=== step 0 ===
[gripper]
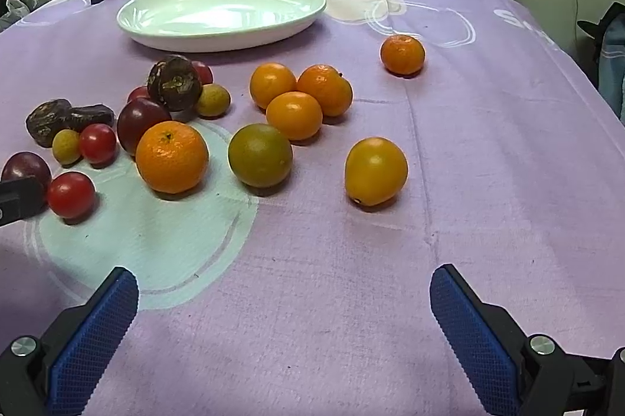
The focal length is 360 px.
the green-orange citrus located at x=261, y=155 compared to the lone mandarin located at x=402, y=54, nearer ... the green-orange citrus
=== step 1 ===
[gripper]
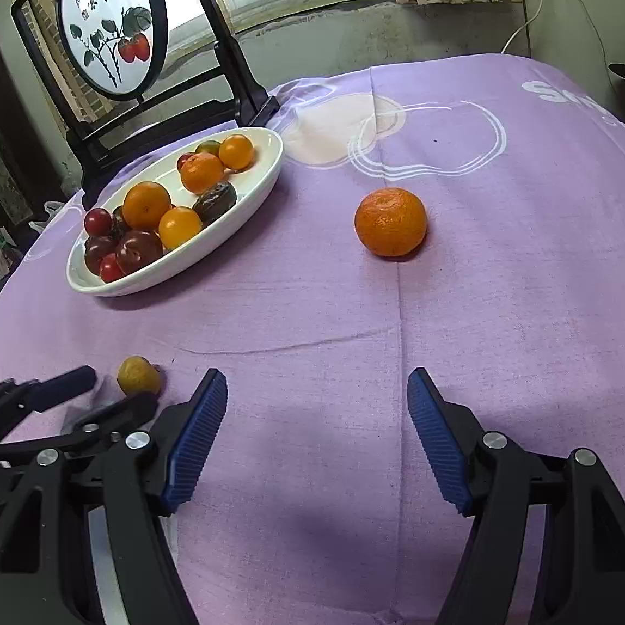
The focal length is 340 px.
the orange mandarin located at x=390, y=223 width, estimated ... 4.4cm
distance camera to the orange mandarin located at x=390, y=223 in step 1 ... 18.3cm
